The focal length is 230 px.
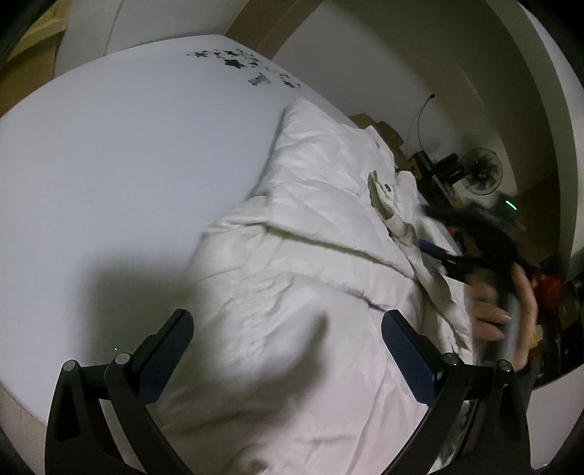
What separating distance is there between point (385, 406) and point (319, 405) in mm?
83

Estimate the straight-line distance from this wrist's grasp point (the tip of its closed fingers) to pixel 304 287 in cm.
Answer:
4.1

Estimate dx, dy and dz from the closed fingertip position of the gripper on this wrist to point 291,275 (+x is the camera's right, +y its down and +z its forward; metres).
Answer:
(0.003, -0.012, 0.038)

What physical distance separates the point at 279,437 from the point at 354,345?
104 mm

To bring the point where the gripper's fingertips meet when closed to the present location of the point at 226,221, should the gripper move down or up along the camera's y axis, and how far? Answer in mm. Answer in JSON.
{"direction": "up", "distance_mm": 53}

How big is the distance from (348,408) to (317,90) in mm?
1952

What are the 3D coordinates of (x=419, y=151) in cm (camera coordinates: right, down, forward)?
(117.4, -83.2, 164.2)

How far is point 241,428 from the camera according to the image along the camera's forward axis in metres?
0.098

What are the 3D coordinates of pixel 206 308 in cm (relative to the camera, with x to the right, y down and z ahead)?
(-5.2, 4.0, 13.2)

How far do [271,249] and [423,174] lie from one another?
1.753 metres

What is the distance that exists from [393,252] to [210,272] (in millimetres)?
231

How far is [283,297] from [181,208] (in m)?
0.112

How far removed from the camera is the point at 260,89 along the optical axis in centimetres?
36.9

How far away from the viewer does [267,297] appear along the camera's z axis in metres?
0.151

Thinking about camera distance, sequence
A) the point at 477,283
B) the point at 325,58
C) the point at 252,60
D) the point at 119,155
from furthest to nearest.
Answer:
the point at 325,58 > the point at 252,60 > the point at 477,283 > the point at 119,155

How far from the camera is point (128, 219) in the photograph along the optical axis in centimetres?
14.3

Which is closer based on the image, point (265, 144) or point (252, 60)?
point (265, 144)

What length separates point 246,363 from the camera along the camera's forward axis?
0.120 meters

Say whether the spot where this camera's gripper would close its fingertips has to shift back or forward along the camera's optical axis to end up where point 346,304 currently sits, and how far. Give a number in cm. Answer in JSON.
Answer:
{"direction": "forward", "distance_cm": 6.0}

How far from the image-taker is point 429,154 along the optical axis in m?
1.626

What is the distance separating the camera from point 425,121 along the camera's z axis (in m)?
1.417

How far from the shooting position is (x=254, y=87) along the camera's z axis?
0.358m

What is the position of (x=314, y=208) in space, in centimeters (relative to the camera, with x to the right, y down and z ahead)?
(2.6, -3.5, 21.7)

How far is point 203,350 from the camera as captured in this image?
11.7 centimetres

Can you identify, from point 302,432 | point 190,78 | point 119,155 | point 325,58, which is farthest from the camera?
point 325,58

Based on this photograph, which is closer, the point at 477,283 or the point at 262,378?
the point at 262,378

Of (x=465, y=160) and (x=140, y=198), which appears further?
(x=465, y=160)
